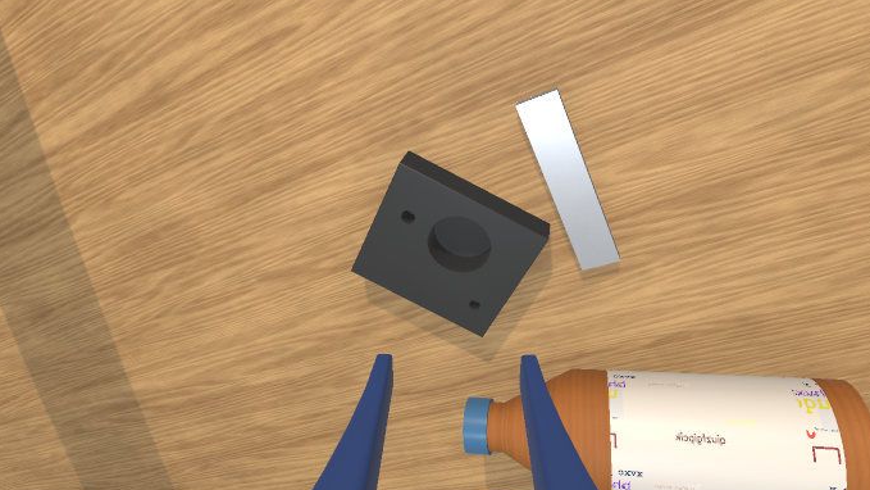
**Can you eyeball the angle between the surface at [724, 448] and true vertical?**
~46 deg

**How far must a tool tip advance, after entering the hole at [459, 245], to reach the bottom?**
~0.015 metres

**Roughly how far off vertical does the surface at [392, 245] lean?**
~90 deg

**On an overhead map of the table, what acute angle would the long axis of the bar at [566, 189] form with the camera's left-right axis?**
~64 deg

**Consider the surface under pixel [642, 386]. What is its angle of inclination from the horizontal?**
~85 deg

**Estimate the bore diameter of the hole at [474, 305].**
~0.006 metres

